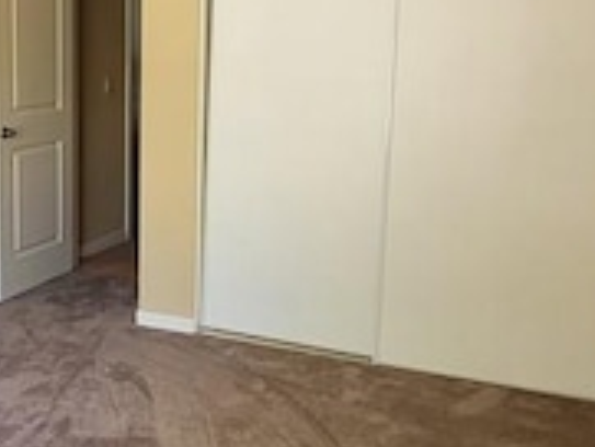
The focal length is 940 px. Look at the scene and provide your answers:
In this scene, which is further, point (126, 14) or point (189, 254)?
point (126, 14)

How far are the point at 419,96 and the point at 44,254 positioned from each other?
2.19 meters

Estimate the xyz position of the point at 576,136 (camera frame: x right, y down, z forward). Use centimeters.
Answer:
(93, -30, 351)

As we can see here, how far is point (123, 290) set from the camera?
4765 millimetres

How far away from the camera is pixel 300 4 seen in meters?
3.73

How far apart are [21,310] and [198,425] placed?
1.52 meters

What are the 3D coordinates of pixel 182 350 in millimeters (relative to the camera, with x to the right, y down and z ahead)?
(-502, 534, 3947)

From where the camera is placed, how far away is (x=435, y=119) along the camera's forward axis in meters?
3.64

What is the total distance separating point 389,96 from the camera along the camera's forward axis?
12.1ft

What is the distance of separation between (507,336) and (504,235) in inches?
15.3

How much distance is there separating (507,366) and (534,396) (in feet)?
0.46

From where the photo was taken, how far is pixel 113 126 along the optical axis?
5650 millimetres

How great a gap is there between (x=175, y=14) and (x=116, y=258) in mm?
2014

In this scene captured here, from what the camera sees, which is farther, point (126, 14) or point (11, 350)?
point (126, 14)

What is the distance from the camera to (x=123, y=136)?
228 inches

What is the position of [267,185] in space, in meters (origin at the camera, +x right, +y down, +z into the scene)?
(-0.15, -0.16, 3.94)

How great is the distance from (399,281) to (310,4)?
1130mm

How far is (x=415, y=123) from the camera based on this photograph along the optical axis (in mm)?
3665

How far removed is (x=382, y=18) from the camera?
363cm

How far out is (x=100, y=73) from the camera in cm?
541
